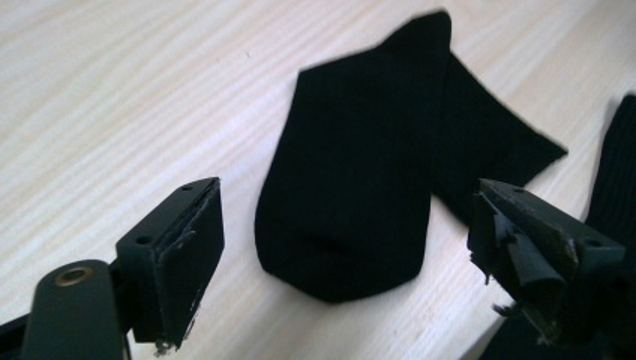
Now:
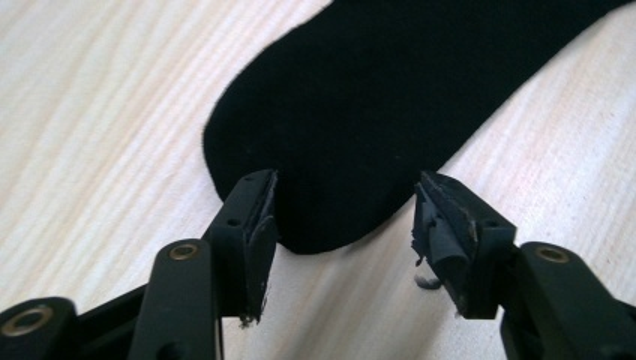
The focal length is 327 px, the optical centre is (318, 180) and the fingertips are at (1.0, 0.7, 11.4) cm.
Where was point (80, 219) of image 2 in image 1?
[35, 197]
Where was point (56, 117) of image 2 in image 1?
[41, 111]
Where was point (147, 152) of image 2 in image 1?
[108, 157]
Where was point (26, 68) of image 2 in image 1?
[29, 66]
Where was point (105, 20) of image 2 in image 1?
[108, 47]
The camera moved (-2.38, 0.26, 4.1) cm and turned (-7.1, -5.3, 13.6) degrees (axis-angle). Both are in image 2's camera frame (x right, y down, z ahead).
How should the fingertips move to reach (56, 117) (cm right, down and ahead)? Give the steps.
Match in image 1: (41, 111)
Lens distortion: small
Without the rotation = (41, 111) rotated by (7.1, 5.3, -13.6) degrees = (72, 136)
Disparity in y = 136 - 117 = 19 px
Pixels from centre = 136 - 180 = -44 px
Depth = (focal length · move down - pixels from centre · move ahead) / disparity = (327 · 0.26 - (-44) · 4.1) / 19 = (85.02 - (-180.4)) / 19 = 265.42 / 19 = 14.0 cm
Right of the camera ≈ -11.4 cm
Down from the camera ≈ -2.7 cm
From the fingertips = (right, down, depth) - fingertips = (-11.4, -2.7, 14.0) - (1.0, 0.7, 11.4) = (-12.4, -3.4, 2.6) cm
Between the fingers? no
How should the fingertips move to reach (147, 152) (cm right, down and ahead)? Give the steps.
Match in image 1: (108, 157)
Lens distortion: small
Without the rotation = (108, 157) rotated by (7.1, 5.3, -13.6) degrees = (143, 163)
Disparity in y = 163 - 152 = 11 px
Pixels from centre = 163 - 180 = -17 px
Depth = (focal length · move down - pixels from centre · move ahead) / disparity = (327 · 0.26 - (-17) · 4.1) / 11 = (85.02 - (-69.7)) / 11 = 154.72 / 11 = 14.1 cm
Right of the camera = (x - centre x) · depth / focal length = (147 - 318) · 14.1 / 327 = -7.4 cm
Down from the camera = (y - centre y) · depth / focal length = (152 - 180) · 14.1 / 327 = -1.2 cm
From the fingertips = (right, down, depth) - fingertips = (-7.4, -1.2, 14.1) - (1.0, 0.7, 11.4) = (-8.4, -1.9, 2.7) cm
Between the fingers? no
